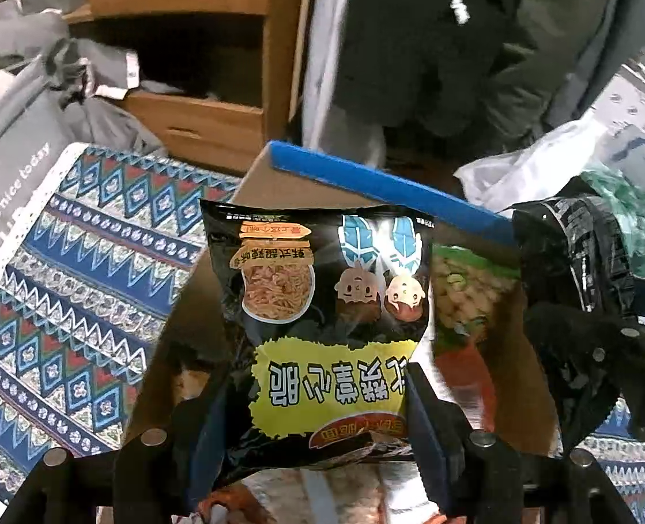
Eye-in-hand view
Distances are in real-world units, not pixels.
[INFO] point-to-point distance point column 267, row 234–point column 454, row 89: 44.3 cm
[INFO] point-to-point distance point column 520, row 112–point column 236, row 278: 45.8 cm
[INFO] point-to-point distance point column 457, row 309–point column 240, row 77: 72.9 cm
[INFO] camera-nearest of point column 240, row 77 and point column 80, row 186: point column 80, row 186
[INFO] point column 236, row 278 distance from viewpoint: 10.4 cm
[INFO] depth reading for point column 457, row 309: 23.2 cm
